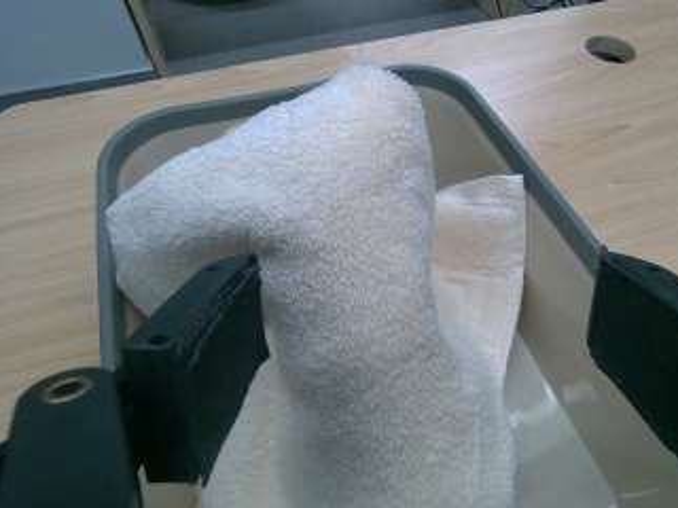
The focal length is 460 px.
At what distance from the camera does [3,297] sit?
0.29m

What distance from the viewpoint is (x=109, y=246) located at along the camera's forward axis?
0.19 m

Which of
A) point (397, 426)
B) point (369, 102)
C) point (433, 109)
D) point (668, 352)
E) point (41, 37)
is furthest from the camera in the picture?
point (41, 37)

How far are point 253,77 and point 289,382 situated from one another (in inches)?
13.17

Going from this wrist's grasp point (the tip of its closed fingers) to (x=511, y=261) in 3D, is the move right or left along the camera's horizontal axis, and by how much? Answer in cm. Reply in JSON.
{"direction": "right", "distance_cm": 7.0}

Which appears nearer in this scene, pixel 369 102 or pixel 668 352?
pixel 668 352

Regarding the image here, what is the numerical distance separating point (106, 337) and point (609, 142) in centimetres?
37.0

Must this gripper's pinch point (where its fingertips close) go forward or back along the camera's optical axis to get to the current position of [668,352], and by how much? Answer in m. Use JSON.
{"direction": "back", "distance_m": 0.040}

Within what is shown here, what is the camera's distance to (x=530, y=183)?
214 millimetres

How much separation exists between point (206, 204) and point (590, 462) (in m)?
0.21

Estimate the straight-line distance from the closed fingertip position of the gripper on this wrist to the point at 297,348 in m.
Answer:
0.04

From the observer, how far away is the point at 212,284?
0.09m

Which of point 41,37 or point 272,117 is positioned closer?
point 272,117

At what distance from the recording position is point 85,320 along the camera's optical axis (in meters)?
0.28

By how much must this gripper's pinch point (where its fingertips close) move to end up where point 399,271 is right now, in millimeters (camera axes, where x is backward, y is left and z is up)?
(-19, 2, 2)

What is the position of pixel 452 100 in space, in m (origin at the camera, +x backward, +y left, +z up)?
(-0.261, -0.066, 0.089)

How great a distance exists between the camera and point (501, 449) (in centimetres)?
15.0

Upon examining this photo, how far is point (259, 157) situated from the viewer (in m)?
0.14

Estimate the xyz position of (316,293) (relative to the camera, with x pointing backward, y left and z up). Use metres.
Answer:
(-0.130, 0.006, -0.011)

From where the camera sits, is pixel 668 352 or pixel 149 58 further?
pixel 149 58

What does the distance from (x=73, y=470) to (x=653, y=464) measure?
0.695 ft

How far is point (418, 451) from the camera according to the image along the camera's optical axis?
0.13 meters

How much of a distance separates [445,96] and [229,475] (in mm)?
220

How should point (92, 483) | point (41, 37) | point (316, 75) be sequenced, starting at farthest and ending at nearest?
point (41, 37) > point (316, 75) > point (92, 483)

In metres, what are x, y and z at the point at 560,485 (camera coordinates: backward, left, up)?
(-0.208, -0.105, -0.110)

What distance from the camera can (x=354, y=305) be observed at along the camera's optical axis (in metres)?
0.13
